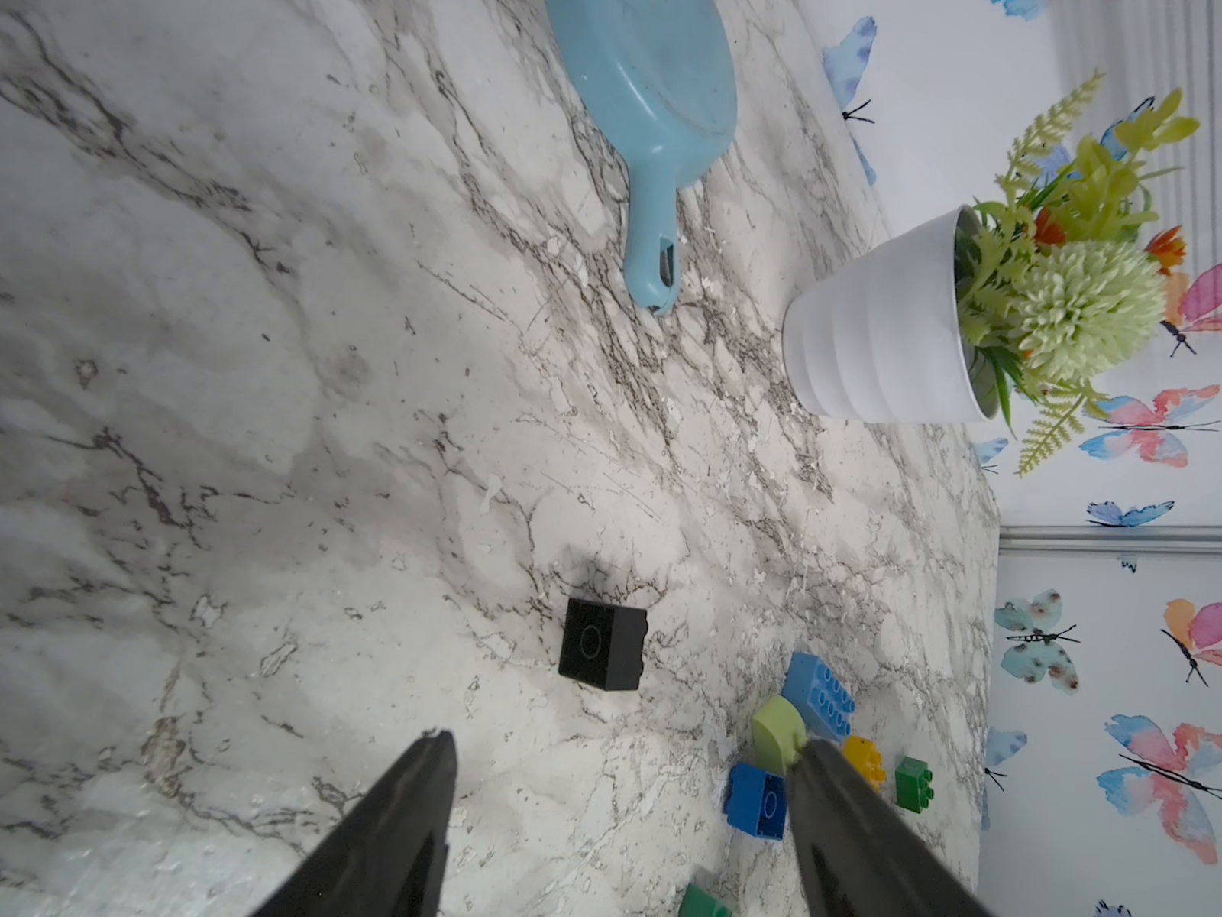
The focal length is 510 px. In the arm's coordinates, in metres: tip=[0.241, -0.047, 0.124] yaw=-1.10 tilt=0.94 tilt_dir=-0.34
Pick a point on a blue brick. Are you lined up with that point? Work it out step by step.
Blue brick: at (817, 692)
Where the gripper would land if lowered vertically: (378, 655)
Offset right in the image ≈ 0.279 m
Offset up in the image ≈ -0.060 m
Image right, in the arm's axes = (cos(yaw), sin(yaw)) = (cos(-1.10), sin(-1.10)) = (0.454, -0.891)
Image up, in the arm's axes = (-sin(yaw), cos(yaw)) = (0.891, 0.454)
Move = offset right × image right + offset up × image up = 0.279 × (0.454, -0.891) + (-0.060) × (0.891, 0.454) = (0.073, -0.276) m
New position = tip + move = (0.241, -0.047) + (0.073, -0.276) = (0.314, -0.323) m
Distance to move = √(0.073² + (-0.276)²) = 0.285 m
Lined up (within 0.02 m)? 0.285 ≥ 0.02, so no
